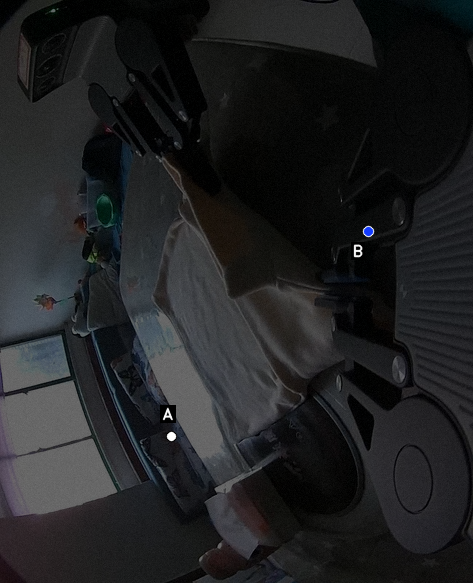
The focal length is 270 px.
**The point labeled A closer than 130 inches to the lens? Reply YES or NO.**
YES

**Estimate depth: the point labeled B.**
3.1 inches

